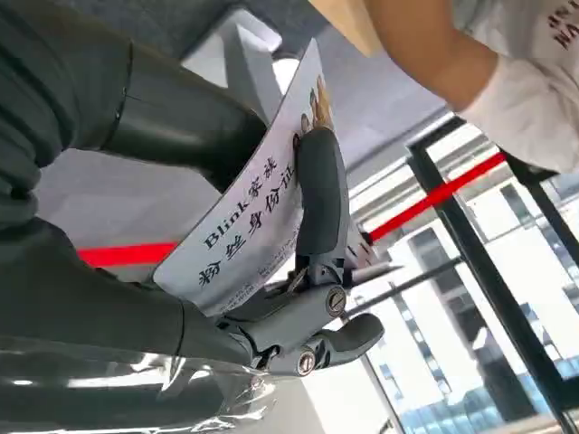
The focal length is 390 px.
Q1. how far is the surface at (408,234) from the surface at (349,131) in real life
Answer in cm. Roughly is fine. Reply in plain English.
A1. About 150 cm apart.

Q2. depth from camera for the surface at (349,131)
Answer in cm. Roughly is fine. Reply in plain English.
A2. Maybe 269 cm.

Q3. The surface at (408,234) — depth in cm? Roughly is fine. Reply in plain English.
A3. That's 375 cm.

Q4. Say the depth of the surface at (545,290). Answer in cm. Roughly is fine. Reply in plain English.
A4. I'd say 308 cm.

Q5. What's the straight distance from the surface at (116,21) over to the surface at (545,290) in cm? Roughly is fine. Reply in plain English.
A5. Around 343 cm.

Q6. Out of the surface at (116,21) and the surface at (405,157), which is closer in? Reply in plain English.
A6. It's the surface at (116,21).

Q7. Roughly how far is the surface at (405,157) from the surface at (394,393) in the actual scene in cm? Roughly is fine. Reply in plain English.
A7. I get 227 cm.

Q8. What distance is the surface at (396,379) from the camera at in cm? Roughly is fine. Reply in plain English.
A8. I'd say 374 cm.

